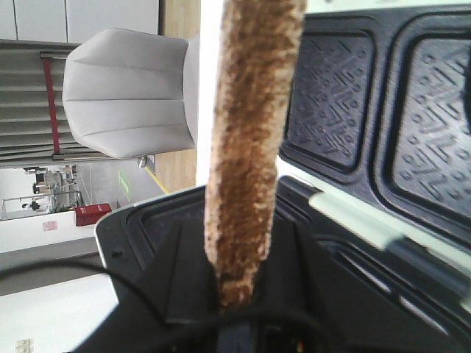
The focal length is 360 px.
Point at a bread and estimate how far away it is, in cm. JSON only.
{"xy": [262, 29], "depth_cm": 6.8}
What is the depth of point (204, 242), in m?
0.098
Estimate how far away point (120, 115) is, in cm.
142.0
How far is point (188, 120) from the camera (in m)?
1.502
